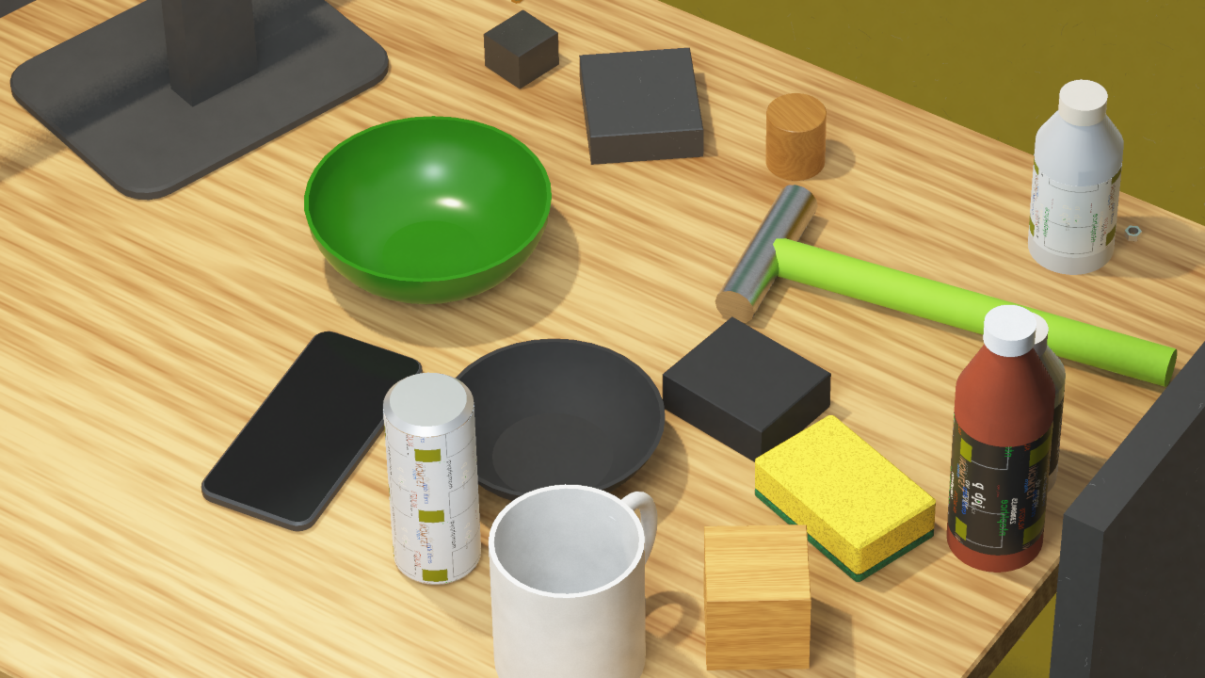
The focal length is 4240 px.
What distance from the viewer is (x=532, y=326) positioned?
2709mm

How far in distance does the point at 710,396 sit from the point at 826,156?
0.273 metres

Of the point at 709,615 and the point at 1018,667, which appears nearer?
the point at 709,615

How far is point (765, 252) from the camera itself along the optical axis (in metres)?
2.718

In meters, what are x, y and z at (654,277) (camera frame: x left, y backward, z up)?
(-0.034, -2.741, 0.040)

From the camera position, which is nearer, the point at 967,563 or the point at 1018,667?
the point at 967,563

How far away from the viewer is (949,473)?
260.9 centimetres

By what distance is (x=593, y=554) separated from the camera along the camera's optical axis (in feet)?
8.203

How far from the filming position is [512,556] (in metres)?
2.483

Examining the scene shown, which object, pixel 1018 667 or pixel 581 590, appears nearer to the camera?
pixel 581 590

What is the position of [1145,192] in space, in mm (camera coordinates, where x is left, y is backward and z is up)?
(-533, -4161, 144)

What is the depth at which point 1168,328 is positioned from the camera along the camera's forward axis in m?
2.700

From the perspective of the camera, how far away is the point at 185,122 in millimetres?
2842

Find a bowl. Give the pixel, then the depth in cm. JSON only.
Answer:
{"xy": [561, 416], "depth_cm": 264.4}

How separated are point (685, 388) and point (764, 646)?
0.212 meters

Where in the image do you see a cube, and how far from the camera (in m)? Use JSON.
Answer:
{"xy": [757, 597], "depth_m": 2.454}

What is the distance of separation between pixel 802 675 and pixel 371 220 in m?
0.476

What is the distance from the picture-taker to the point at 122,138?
9.289ft

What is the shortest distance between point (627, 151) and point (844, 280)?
195mm
